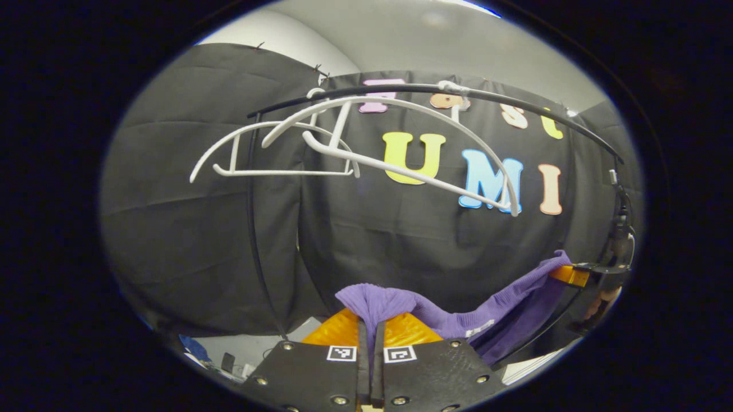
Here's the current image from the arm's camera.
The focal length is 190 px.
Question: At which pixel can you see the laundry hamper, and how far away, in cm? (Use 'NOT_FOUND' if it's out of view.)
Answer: NOT_FOUND

Question: Estimate how far from the lens the point at column 327, row 86 is. (Unit: cm)
Answer: 109.2

Question: the depth at the black rail at column 458, row 94, in cm? (Use 'NOT_FOUND' if it's out of view.)
Answer: 20.3

